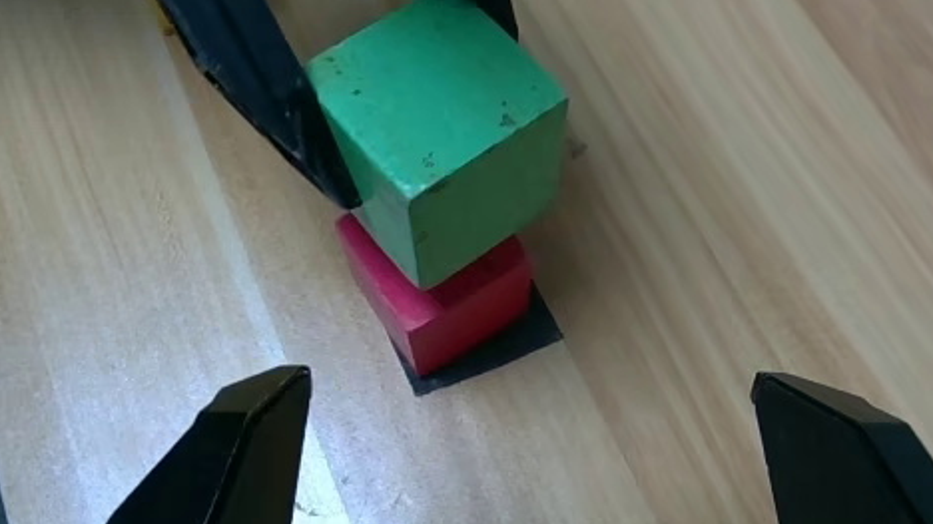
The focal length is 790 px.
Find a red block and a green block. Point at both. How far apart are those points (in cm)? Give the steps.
Red block: pixel (433, 323), depth ≈ 21.4 cm
Green block: pixel (447, 118), depth ≈ 16.1 cm
Offset across the image ≈ 4.0 cm
Depth offset = 21.4 - 16.1 = 5.3 cm
Straight-line distance = sqrt(offset across the image^2 + depth offset^2) = sqrt(4.0^2 + 5.3^2) = 6.6 cm
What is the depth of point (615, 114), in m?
0.282
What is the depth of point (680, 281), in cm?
25.7
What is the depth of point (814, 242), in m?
0.261
